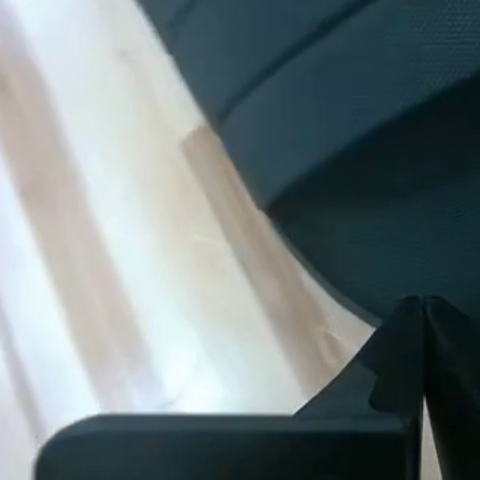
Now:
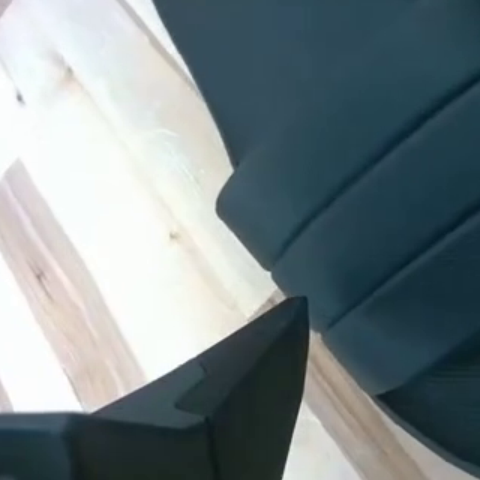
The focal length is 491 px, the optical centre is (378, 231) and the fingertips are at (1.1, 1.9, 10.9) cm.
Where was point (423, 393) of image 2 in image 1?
[312, 219]
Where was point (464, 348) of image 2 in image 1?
[347, 170]
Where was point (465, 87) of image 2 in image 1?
out of view
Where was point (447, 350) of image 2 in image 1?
[323, 159]
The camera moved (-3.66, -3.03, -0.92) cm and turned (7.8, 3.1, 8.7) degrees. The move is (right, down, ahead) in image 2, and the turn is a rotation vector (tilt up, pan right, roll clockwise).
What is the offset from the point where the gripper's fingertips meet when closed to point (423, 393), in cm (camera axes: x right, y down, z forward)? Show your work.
Same point in image 1: (312, 219)
Lens distortion: small
With the camera's turn undone = (312, 219) rotated by (-7.8, -3.1, -8.7) degrees = (288, 298)
Parallax in x = 288 − 423 = -135 px
Pixels from centre = 288 − 378 = -90 px
Depth = (focal length × move right − pixels from centre × move ahead) ÷ parallax = (491 × (-3.66) − (-90) × (-0.92)) ÷ (-135) = (-1797.06 − 82.8) ÷ (-135) = -1879.86 ÷ (-135) = 13.9 cm
Right of the camera = (x − centre x) × depth ÷ focal length = (423 − 378) × 13.9 ÷ 491 = 1.3 cm
Down from the camera = (y − centre y) × depth ÷ focal length = (393 − 231) × 13.9 ÷ 491 = 4.6 cm
From the fingertips = (right, down, depth) − fingertips = (1.3, 4.6, 13.9) − (1.1, 1.9, 10.9) = (0.2, 2.7, 3.0) cm
Between the fingers? no
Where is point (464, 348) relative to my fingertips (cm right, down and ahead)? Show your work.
Same point in image 1: (347, 170)
Lens distortion: small
With the camera's turn undone = (347, 170) rotated by (-7.8, -3.1, -8.7) degrees = (317, 244)
Parallax in x = 317 − 464 = -147 px
Pixels from centre = 317 − 378 = -61 px
Depth = (focal length × move right − pixels from centre × move ahead) ÷ parallax = (491 × (-3.66) − (-61) × (-0.92)) ÷ (-147) = (-1797.06 − 56.12) ÷ (-147) = -1853.18 ÷ (-147) = 12.6 cm
Right of the camera = (x − centre x) × depth ÷ focal length = (464 − 378) × 12.6 ÷ 491 = 2.2 cm
Down from the camera = (y − centre y) × depth ÷ focal length = (348 − 231) × 12.6 ÷ 491 = 3.0 cm
From the fingertips = (right, down, depth) − fingertips = (2.2, 3.0, 12.6) − (1.1, 1.9, 10.9) = (1.1, 1.1, 1.7) cm
Between the fingers? maybe
